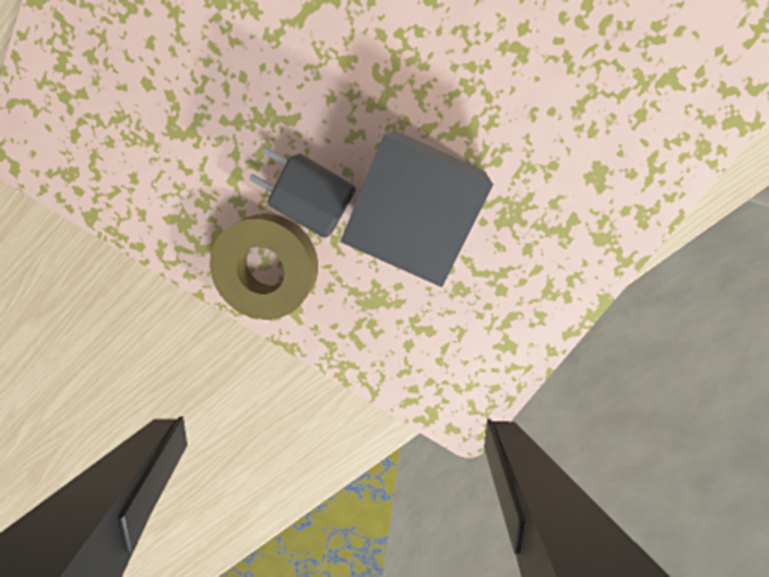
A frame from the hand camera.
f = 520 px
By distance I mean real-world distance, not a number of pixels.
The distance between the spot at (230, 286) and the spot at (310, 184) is 3.5 in.
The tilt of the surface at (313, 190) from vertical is 90°.
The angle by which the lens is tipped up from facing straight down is 20°.
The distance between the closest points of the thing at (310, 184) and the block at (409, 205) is 0.3 in.
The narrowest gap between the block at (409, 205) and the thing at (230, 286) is 1.4 in.
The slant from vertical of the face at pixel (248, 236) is 90°.
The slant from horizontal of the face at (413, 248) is 0°.
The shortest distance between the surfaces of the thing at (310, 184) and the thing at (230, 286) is 0.3 in.
